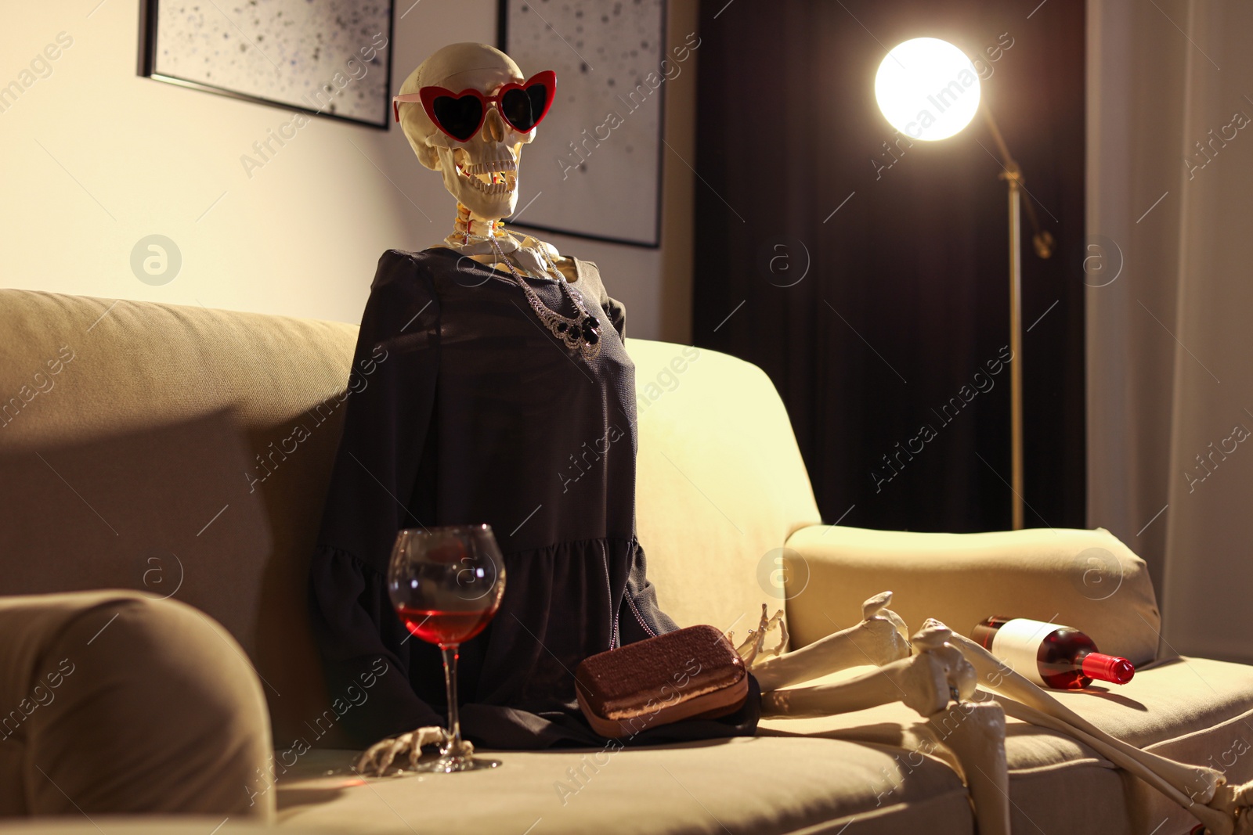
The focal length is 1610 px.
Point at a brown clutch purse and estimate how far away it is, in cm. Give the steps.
Pixel: (662, 682)
Edge pixels: (578, 697), (743, 665)
Size in pixels = √((743 - 578)² + (697 - 665)²) = 168 px
Physical size ≈ 17.7 cm
Distance = focal length × physical size / size in pixels = 1610 × 17.7 / 168 = 169.6 cm
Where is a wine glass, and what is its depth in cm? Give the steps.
Pixel: (448, 607)
Edge pixels: (442, 527), (455, 770)
Size in pixels = √((455 - 442)² + (770 - 527)²) = 243 px
Physical size ≈ 22.2 cm
Distance = focal length × physical size / size in pixels = 1610 × 22.2 / 243 = 147.1 cm
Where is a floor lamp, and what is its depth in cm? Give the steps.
Pixel: (943, 113)
Edge pixels: (924, 37), (1021, 526)
Size in pixels = √((1021 - 924)² + (526 - 37)²) = 499 px
Physical size ≈ 80.4 cm
Distance = focal length × physical size / size in pixels = 1610 × 80.4 / 499 = 259.4 cm
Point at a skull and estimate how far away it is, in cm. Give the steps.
Pixel: (482, 150)
Edge pixels: (449, 45), (490, 219)
Size in pixels = √((490 - 449)² + (219 - 45)²) = 179 px
Physical size ≈ 20.9 cm
Distance = focal length × physical size / size in pixels = 1610 × 20.9 / 179 = 188.0 cm
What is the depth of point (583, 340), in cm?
186.6
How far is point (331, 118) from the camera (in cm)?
245.8
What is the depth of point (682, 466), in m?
2.213
